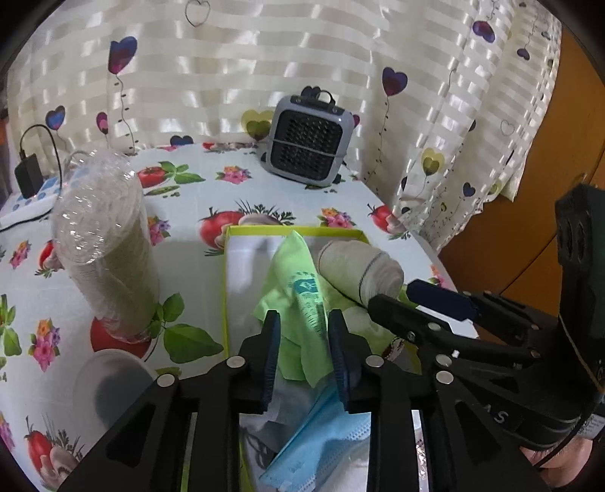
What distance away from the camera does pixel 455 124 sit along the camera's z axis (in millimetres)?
419

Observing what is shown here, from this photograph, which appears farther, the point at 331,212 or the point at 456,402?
the point at 331,212

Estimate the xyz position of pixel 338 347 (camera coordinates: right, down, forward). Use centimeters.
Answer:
(1.4, 3.6, 8.7)

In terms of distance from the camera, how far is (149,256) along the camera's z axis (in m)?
0.147

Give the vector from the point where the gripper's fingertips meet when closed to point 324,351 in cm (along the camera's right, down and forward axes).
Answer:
(1.1, 1.1, -2.5)

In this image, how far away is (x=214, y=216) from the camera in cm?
27.1

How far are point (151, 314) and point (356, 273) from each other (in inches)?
6.88

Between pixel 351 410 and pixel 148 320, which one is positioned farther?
pixel 148 320

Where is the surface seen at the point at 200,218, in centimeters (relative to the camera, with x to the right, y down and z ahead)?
(-12.4, -4.8, 26.4)

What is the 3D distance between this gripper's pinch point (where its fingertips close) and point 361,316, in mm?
56

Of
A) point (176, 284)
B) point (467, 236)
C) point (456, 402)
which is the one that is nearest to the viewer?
point (456, 402)

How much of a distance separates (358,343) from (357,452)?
0.061 metres

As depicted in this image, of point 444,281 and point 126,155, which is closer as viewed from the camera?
point 444,281

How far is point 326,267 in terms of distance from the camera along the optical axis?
0.198 meters

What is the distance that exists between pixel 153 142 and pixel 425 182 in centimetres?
64.9

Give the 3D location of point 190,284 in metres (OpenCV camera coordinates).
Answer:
(-0.107, 0.026, 0.203)

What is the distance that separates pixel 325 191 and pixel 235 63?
0.924 feet

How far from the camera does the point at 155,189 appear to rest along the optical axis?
0.919 ft

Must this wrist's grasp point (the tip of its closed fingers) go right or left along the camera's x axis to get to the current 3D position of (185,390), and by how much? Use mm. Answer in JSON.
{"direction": "left", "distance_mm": 39}

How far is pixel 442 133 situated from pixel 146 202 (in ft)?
2.031

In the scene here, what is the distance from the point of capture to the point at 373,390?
66mm

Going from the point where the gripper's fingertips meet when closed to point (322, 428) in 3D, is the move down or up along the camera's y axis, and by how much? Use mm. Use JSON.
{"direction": "down", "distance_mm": 49}

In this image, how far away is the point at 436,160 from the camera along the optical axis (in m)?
0.495

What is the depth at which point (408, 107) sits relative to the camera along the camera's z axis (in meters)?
0.357

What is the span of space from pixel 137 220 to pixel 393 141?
1.595 ft

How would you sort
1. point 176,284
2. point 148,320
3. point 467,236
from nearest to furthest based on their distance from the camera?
point 148,320
point 176,284
point 467,236

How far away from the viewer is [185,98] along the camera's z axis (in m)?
0.294
